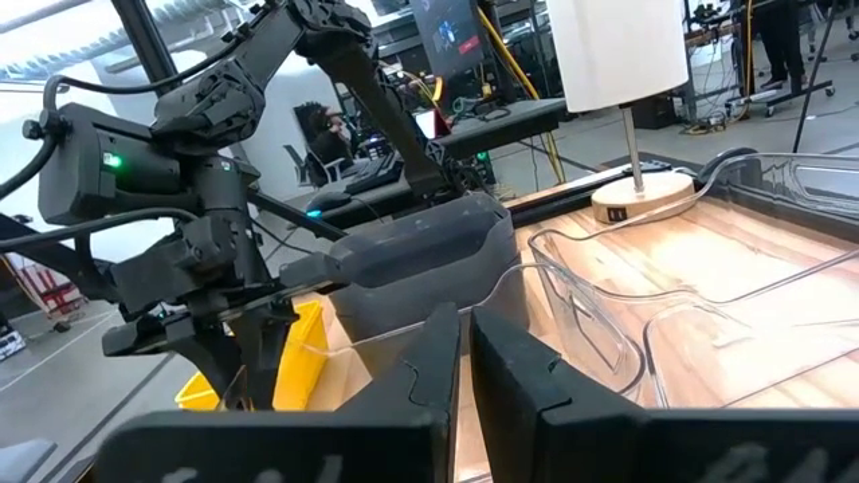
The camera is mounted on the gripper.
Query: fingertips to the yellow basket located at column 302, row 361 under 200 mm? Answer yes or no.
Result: no
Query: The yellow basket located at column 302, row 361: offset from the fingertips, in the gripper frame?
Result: left 141 mm, down 220 mm, forward 287 mm
